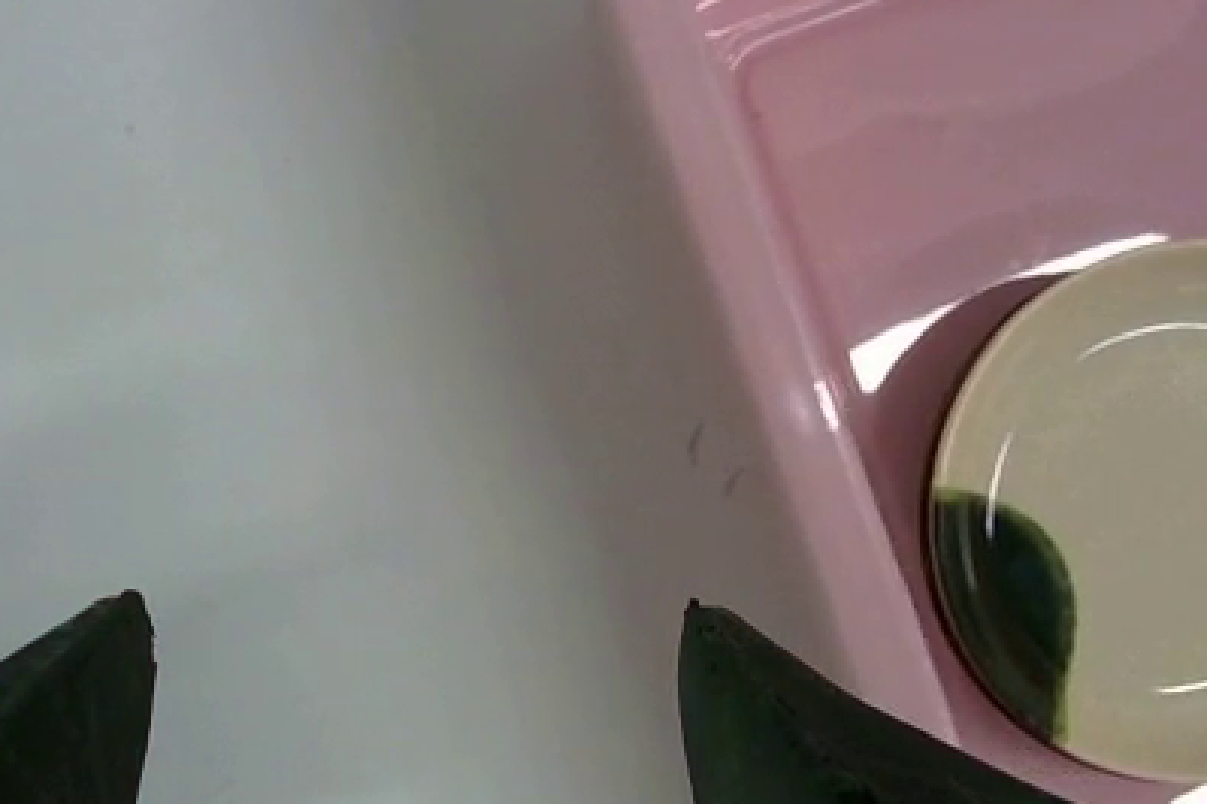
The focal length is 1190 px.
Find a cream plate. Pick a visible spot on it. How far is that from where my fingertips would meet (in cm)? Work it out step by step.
Where the fingertips would meet: pixel (420, 629), depth: about 14.9 cm
Cream plate: pixel (1178, 509), depth: about 33.9 cm
Ahead = object depth - fingertip depth = 33.9 - 14.9 = 19.0 cm
Right of the fingertips: about 21.0 cm
Down from the fingertips: about -1.1 cm
Straight-line distance = sqrt(ahead^2 + right^2 + down^2) = sqrt(19.0^2 + 21.0^2 + (-1.1)^2) = 28.3 cm
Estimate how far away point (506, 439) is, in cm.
36.4
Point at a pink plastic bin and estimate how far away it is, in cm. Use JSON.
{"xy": [984, 25], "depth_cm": 35.5}
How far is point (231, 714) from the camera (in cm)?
36.7
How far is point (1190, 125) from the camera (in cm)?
35.6
